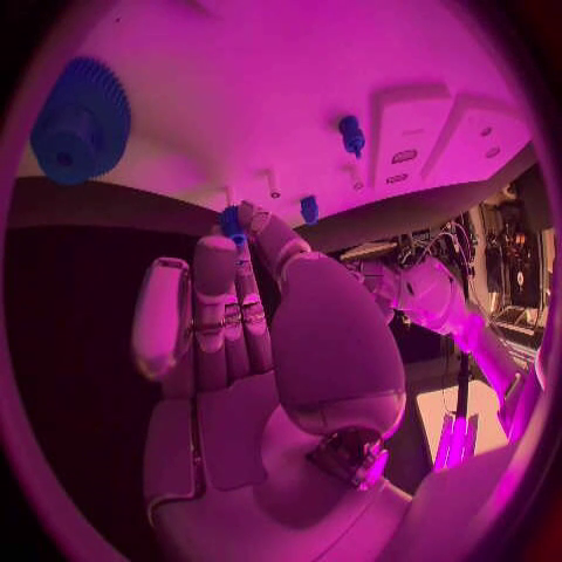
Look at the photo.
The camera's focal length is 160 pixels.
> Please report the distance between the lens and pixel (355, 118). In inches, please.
2.8
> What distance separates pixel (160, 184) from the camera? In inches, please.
3.7
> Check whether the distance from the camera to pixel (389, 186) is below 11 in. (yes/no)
Yes
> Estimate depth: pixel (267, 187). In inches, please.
5.5
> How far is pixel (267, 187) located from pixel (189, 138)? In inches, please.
3.2
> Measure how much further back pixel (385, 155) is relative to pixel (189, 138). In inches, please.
0.8
